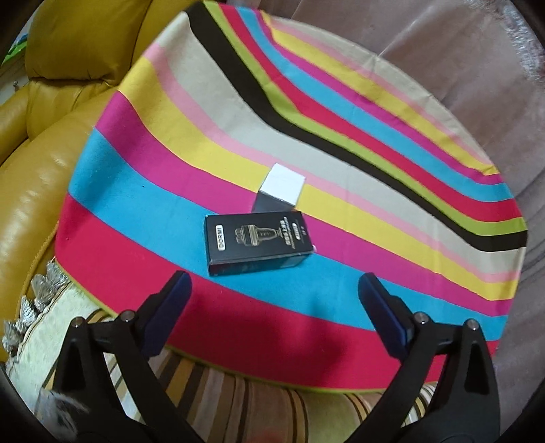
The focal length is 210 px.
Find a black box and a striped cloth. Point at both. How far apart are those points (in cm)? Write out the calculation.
Black box: at (258, 240), depth ≈ 15.4 cm
Striped cloth: at (233, 93), depth ≈ 25.0 cm
Offset across the image ≈ 19.0 cm
Depth offset = 25.0 - 15.4 = 9.6 cm
Total distance = sqrt(offset across the image^2 + depth offset^2) = sqrt(19.0^2 + 9.6^2) = 21.3 cm
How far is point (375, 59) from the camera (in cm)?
35.6
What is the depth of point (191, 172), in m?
0.213
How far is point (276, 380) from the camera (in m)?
0.131
